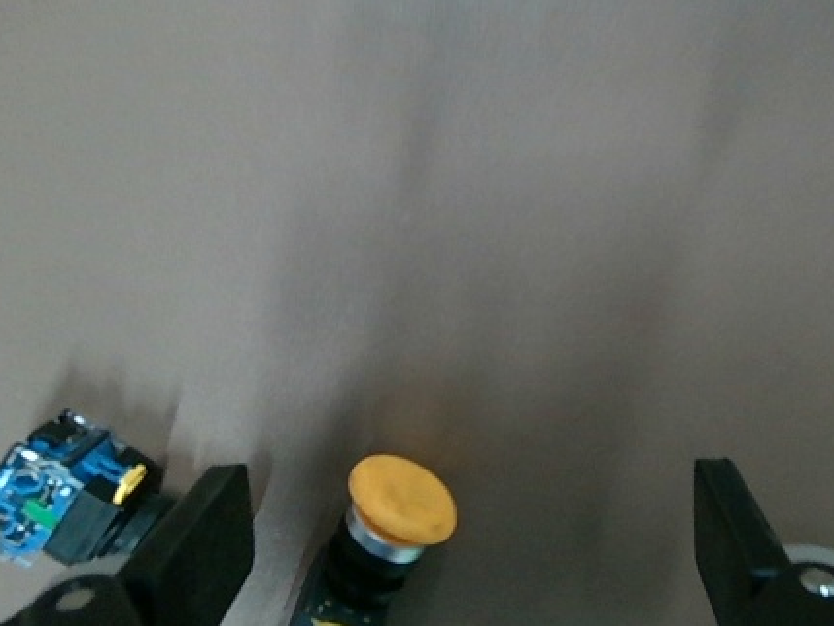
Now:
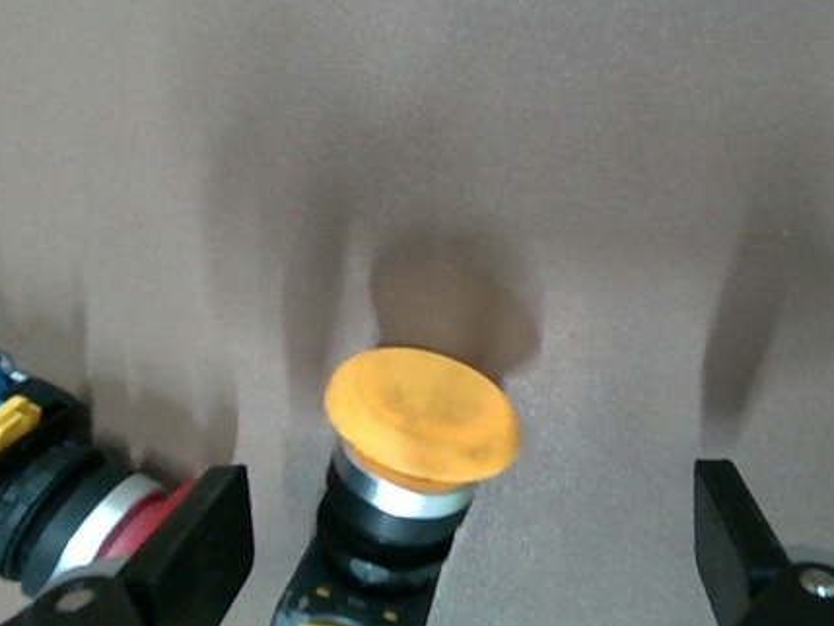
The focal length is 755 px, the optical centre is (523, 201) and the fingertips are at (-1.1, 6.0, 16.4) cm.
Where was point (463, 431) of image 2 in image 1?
[428, 514]
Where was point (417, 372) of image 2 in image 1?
[400, 474]
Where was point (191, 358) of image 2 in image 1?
[244, 444]
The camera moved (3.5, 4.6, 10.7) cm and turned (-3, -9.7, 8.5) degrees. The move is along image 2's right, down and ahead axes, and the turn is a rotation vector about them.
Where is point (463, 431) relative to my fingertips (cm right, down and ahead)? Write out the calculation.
Same point in image 1: (428, 514)
Lens distortion: small
Without the rotation = (428, 514) rotated by (3, 9.7, -8.5) degrees = (600, 469)
Disparity in x = 600 - 463 = 137 px
Pixels from centre = 600 - 523 = 77 px
Depth = (focal length * move right - pixels from centre * move ahead) / disparity = (755 * 3.5 - 77 * 10.7) / 137 = (2642.5 - 823.9) / 137 = 1818.6 / 137 = 13.3 cm
Right of the camera = (x - centre x) * depth / focal length = (463 - 523) * 13.3 / 755 = -1.1 cm
Down from the camera = (y - centre y) * depth / focal length = (431 - 201) * 13.3 / 755 = 4.1 cm
Offset = (right, down, depth) - fingertips = (-1.1, 4.1, 13.3) - (-1.1, 6.0, 16.4) = (0.0, -1.9, -3.1) cm
Would the fingertips close on that exact spot? no
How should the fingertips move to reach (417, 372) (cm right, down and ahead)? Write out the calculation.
Same point in image 1: (400, 474)
Lens distortion: small
Without the rotation = (400, 474) rotated by (3, 9.7, -8.5) degrees = (567, 433)
Disparity in x = 567 - 417 = 150 px
Pixels from centre = 567 - 523 = 44 px
Depth = (focal length * move right - pixels from centre * move ahead) / disparity = (755 * 3.5 - 44 * 10.7) / 150 = (2642.5 - 470.8) / 150 = 2171.7 / 150 = 14.5 cm
Right of the camera = (x - centre x) * depth / focal length = (417 - 523) * 14.5 / 755 = -2.0 cm
Down from the camera = (y - centre y) * depth / focal length = (372 - 201) * 14.5 / 755 = 3.3 cm
Offset = (right, down, depth) - fingertips = (-2.0, 3.3, 14.5) - (-1.1, 6.0, 16.4) = (-0.9, -2.7, -1.9) cm
Would the fingertips close on that exact spot? no
